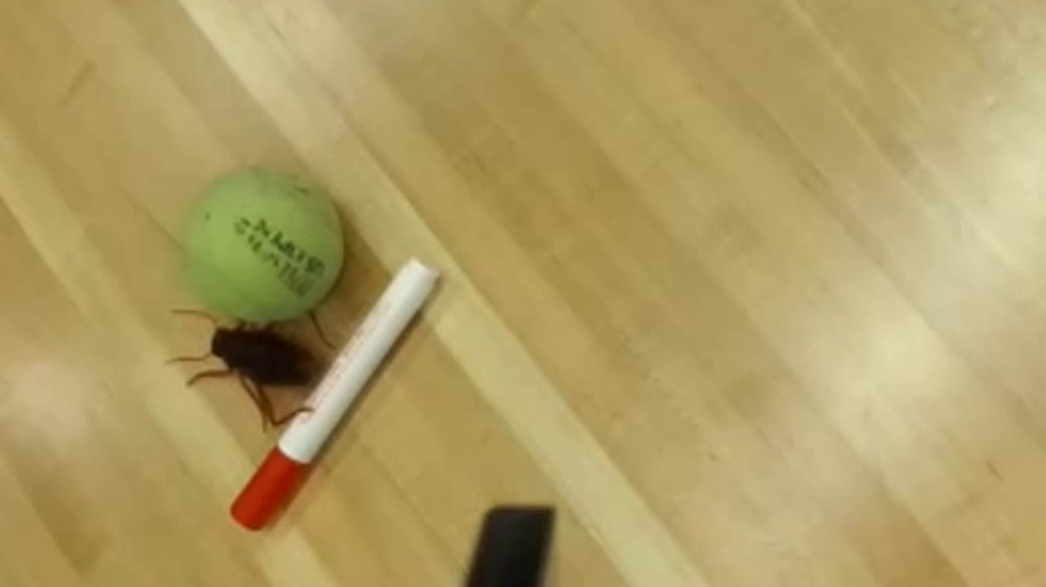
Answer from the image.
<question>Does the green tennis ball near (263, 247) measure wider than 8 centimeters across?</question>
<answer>no</answer>
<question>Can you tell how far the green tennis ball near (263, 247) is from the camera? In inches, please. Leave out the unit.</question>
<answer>22.8</answer>
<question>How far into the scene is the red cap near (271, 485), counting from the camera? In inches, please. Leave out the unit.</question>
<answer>24.4</answer>
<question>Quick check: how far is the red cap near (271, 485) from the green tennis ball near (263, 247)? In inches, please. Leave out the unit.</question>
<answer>4.1</answer>
